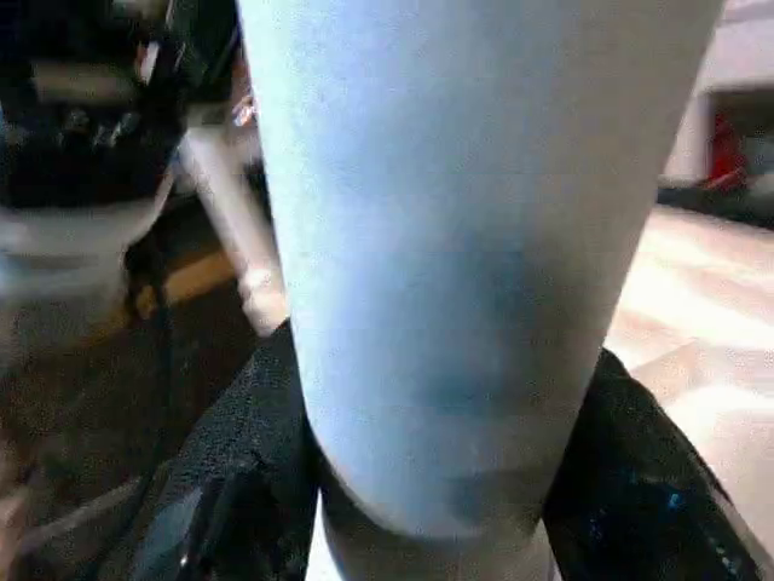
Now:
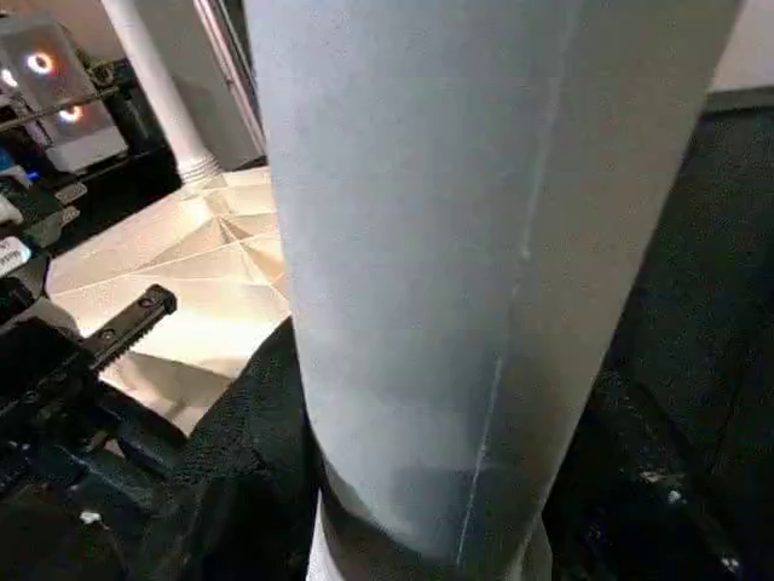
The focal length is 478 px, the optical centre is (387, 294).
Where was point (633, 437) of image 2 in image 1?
on the gripper
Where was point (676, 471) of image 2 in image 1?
on the gripper
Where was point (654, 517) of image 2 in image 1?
on the gripper
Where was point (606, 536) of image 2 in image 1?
on the gripper
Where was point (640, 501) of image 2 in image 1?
on the gripper
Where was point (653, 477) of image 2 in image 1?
on the gripper
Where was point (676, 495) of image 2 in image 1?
on the gripper
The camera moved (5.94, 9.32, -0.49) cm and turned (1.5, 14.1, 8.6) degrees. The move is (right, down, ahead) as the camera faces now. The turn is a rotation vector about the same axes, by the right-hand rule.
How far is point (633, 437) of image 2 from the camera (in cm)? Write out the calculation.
In image 1: it moves with the camera, so can't triangulate
Depth ≈ 6.6 cm
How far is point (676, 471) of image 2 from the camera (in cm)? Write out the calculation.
In image 1: it moves with the camera, so can't triangulate
Depth ≈ 6.1 cm
